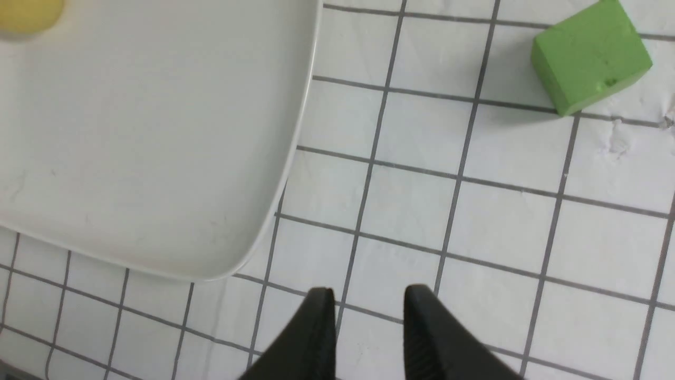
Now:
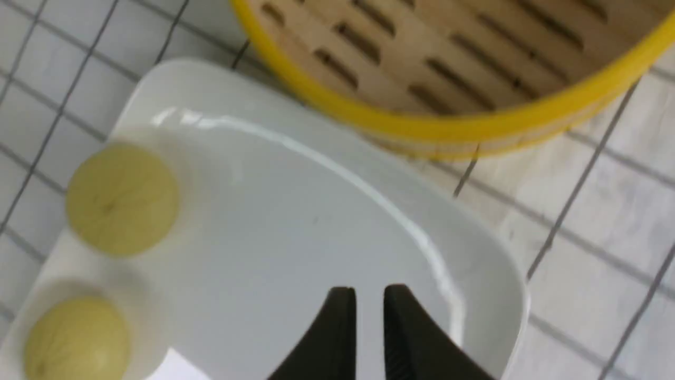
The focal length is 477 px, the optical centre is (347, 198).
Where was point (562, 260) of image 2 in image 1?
out of view
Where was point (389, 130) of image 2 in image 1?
out of view
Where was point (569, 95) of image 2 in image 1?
out of view
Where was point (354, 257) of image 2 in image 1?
out of view
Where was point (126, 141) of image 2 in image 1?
out of view
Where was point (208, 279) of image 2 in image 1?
[102, 34]
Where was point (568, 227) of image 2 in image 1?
out of view
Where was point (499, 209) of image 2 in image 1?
out of view
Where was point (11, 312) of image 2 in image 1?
out of view
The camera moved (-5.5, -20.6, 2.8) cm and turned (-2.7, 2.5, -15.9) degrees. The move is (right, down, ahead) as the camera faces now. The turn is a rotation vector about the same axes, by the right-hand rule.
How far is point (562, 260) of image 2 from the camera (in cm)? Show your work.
In image 1: out of view, so can't triangulate
Depth ≈ 23.5 cm
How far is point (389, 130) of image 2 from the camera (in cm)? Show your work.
In image 1: out of view, so can't triangulate
Depth ≈ 19.3 cm
